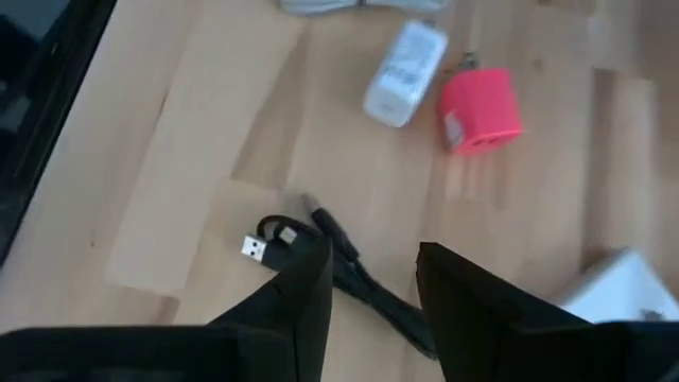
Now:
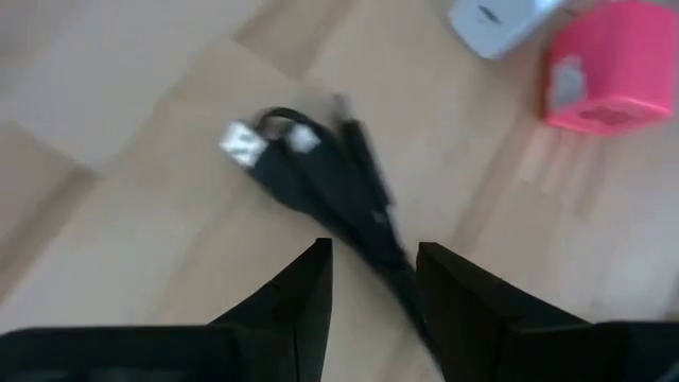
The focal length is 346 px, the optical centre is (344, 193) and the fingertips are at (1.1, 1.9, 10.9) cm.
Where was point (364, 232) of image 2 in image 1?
[345, 278]
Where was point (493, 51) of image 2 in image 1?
[403, 121]
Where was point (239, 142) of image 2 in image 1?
[252, 248]
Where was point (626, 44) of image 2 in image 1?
[476, 99]
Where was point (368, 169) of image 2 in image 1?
[337, 237]
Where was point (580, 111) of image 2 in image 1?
[471, 143]
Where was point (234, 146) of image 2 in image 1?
[250, 251]
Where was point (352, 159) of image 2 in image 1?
[324, 233]
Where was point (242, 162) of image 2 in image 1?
[255, 258]
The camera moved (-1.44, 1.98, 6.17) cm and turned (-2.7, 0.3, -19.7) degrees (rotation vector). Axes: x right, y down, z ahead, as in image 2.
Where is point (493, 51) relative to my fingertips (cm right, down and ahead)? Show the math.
Match in image 1: (403, 121)
Lens distortion: small
Without the rotation = (403, 121) rotated by (2.7, -0.3, 19.7) degrees = (425, 128)
Disparity in y = 128 - 51 = 77 px
Pixels from centre = 128 - 193 = -65 px
Depth = (focal length × move down - pixels from centre × move ahead) / disparity = (346 × 1.98 - (-65) × 6.17) / 77 = (685.08 - (-401.05)) / 77 = 1086.13 / 77 = 14.1 cm
Right of the camera = (x - centre x) × depth / focal length = (493 - 344) × 14.1 / 346 = 6.1 cm
Down from the camera = (y - centre y) × depth / focal length = (51 - 193) × 14.1 / 346 = -5.8 cm
From the fingertips = (right, down, depth) - fingertips = (6.1, -5.8, 14.1) - (1.1, 1.9, 10.9) = (5.0, -7.7, 3.2) cm
Between the fingers? no
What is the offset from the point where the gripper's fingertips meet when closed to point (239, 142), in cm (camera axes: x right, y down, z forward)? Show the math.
Match in image 1: (252, 248)
Lens distortion: small
Without the rotation = (252, 248) rotated by (2.7, -0.3, 19.7) degrees = (240, 197)
Disparity in y = 197 - 142 = 55 px
Pixels from centre = 197 - 193 = 4 px
Depth = (focal length × move down - pixels from centre × move ahead) / disparity = (346 × 1.98 - 4 × 6.17) / 55 = (685.08 - 24.68) / 55 = 660.4 / 55 = 12.0 cm
Right of the camera = (x - centre x) × depth / focal length = (239 - 344) × 12.0 / 346 = -3.6 cm
Down from the camera = (y - centre y) × depth / focal length = (142 - 193) × 12.0 / 346 = -1.8 cm
From the fingertips = (right, down, depth) - fingertips = (-3.6, -1.8, 12.0) - (1.1, 1.9, 10.9) = (-4.7, -3.7, 1.1) cm
Between the fingers? no
